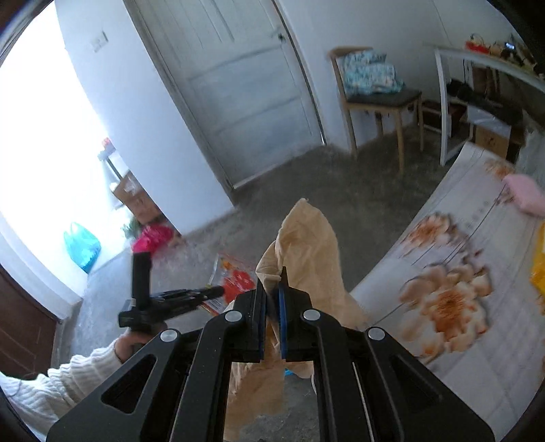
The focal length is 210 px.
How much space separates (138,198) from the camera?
1.34m

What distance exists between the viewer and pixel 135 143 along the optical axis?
34.32 inches

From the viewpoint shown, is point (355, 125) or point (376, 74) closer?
point (376, 74)

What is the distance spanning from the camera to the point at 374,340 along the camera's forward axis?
0.204 feet

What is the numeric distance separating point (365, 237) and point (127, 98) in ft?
4.33

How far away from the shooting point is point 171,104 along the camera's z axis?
82.9cm

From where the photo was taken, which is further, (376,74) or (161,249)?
(161,249)

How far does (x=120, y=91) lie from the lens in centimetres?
67.6

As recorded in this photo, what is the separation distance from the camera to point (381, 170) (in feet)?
3.56

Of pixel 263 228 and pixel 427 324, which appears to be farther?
pixel 263 228

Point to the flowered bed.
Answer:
(459, 272)

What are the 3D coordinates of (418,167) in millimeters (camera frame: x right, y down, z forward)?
(899, -360, 988)

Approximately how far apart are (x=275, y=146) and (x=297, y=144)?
0.589 ft

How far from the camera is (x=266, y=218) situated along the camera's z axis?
1.14 metres

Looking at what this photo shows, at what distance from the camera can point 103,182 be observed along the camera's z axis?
170.1 cm

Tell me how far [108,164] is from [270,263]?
2.35 metres

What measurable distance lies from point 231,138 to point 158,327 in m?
1.30

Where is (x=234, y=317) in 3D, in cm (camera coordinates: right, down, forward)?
(-1.4, 3.7, 7.9)
